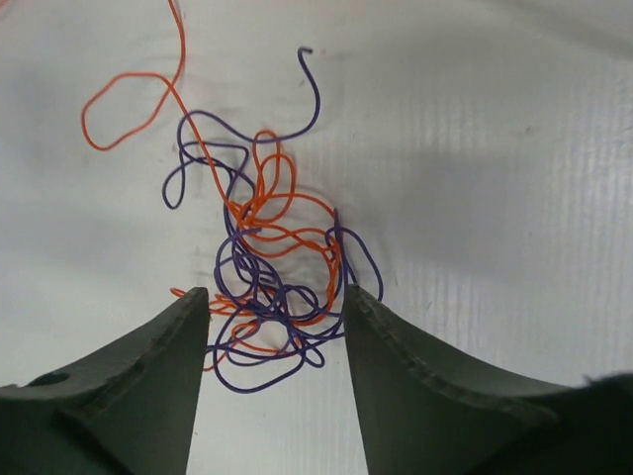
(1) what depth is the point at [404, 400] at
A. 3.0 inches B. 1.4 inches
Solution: A
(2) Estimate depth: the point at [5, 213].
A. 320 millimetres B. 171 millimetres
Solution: A
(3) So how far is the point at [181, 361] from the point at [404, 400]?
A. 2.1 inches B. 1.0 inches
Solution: A
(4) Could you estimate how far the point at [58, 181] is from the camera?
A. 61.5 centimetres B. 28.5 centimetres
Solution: B
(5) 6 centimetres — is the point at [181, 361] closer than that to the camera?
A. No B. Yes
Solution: A
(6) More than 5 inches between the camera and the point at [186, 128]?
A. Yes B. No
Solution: A
